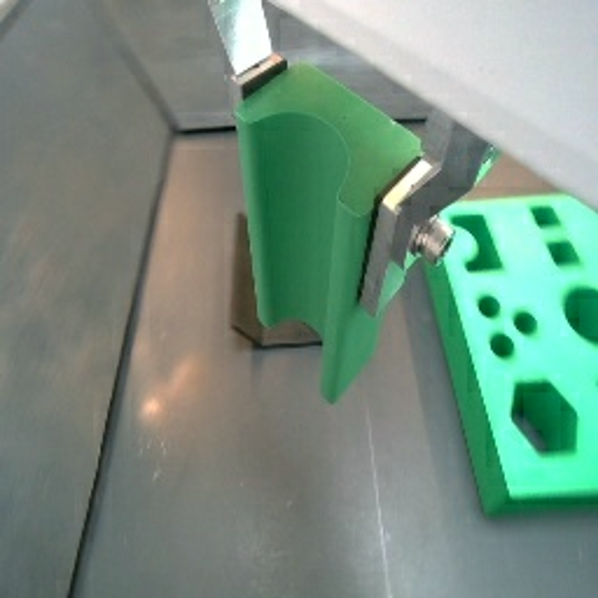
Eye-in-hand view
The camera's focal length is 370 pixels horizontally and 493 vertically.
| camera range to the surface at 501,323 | 327mm. |
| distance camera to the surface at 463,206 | 395mm. |
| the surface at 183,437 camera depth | 344mm. |
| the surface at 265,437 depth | 341mm. |
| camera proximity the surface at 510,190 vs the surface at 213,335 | The surface at 213,335. |
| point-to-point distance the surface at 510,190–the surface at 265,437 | 396mm. |
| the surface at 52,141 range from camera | 407mm. |
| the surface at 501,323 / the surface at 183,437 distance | 302mm. |
